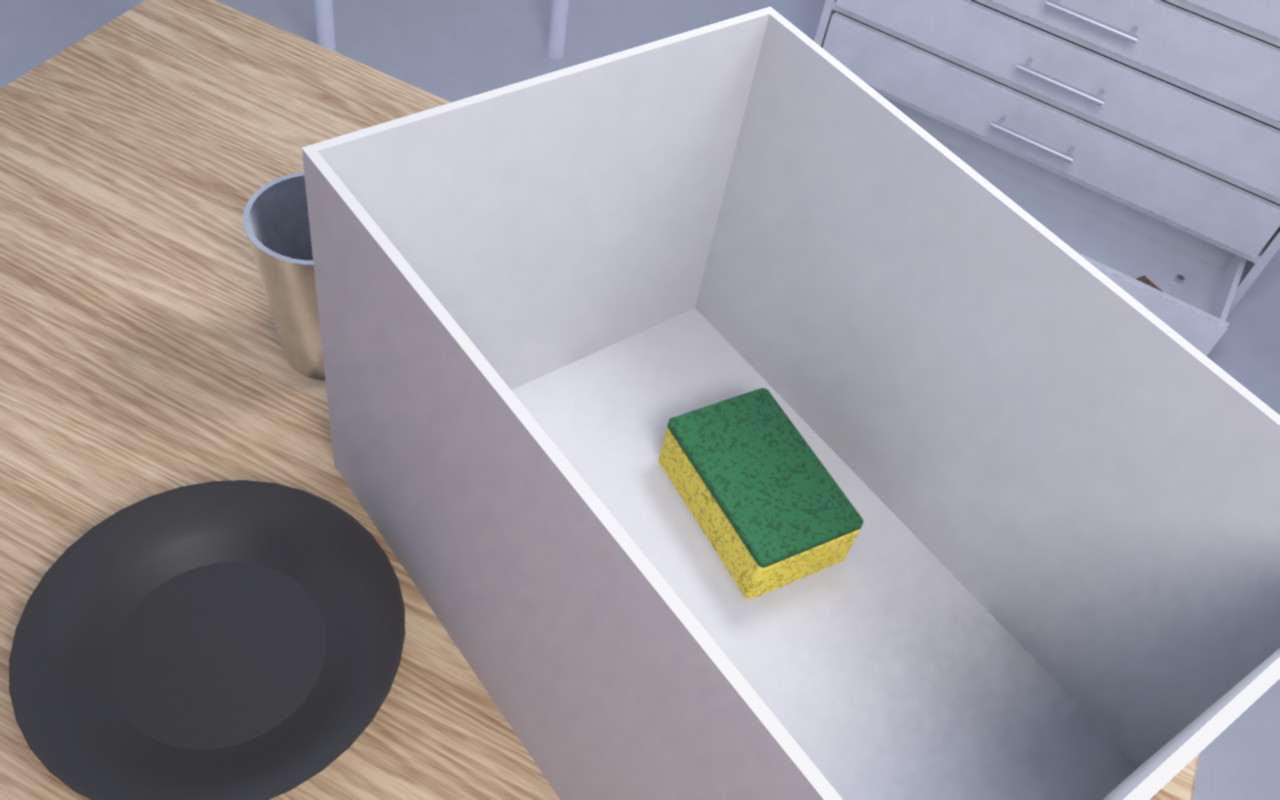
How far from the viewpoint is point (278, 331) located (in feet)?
2.162

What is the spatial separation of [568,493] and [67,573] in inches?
12.04

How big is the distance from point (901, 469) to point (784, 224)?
0.502ft

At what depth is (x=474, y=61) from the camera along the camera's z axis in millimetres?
1935

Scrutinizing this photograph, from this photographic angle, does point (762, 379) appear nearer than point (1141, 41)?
Yes

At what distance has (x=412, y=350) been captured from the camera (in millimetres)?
461

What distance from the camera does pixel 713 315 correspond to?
743 mm

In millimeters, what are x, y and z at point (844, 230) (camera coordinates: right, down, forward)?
(108, -90, 610)

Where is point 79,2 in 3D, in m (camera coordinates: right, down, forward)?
(-0.917, -0.650, 1.886)

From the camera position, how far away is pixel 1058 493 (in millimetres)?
560

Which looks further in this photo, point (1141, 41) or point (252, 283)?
point (1141, 41)

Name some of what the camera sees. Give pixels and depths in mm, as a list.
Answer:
- sponge [758, 492]: 618 mm

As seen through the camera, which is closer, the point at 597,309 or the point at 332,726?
the point at 332,726

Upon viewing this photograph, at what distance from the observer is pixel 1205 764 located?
1283 millimetres

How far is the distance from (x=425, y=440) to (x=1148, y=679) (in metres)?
0.365

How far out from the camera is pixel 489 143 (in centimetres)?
53.3

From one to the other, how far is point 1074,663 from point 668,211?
0.328 meters

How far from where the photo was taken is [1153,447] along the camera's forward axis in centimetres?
50.4
